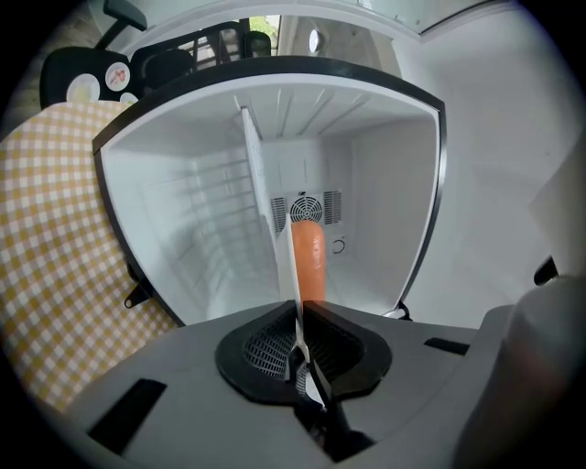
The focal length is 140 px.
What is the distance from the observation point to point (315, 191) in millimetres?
327

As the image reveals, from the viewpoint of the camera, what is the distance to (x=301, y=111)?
0.14 meters

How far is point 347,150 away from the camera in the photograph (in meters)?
0.29

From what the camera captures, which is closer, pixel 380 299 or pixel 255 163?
pixel 255 163

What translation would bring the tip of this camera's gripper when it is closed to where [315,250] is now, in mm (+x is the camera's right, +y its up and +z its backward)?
(12, 36, -25)

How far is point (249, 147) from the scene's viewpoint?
128mm

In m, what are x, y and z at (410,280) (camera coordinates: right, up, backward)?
(0.221, -0.093, -0.214)

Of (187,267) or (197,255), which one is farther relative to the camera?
(197,255)

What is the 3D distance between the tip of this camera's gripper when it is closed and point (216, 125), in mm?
209

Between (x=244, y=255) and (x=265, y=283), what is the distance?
0.320 feet

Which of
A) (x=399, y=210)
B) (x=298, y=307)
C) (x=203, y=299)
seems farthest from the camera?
(x=203, y=299)

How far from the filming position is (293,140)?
267mm

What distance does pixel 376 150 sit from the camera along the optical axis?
221 mm

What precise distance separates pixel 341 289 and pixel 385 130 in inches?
13.72

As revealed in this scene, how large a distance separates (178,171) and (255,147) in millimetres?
180

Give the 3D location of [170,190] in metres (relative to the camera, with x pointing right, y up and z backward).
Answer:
(-0.217, 0.073, -0.188)

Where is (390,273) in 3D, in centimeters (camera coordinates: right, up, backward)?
(19.9, -8.6, -25.3)

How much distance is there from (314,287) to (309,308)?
1.49 inches

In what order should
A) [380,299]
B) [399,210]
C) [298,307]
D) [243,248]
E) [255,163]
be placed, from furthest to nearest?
[243,248]
[380,299]
[399,210]
[255,163]
[298,307]

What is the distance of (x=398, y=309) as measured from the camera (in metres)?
0.25

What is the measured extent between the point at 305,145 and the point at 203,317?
1.380ft

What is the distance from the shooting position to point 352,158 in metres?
0.30

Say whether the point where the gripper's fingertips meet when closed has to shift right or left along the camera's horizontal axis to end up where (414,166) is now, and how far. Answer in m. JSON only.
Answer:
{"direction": "right", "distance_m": 0.169}

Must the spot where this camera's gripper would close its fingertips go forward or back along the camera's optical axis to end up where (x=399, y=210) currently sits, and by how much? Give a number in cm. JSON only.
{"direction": "forward", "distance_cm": 9.9}

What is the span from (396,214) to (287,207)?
0.763 ft

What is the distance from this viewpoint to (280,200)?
0.32 meters

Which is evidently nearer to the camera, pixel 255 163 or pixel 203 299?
pixel 255 163
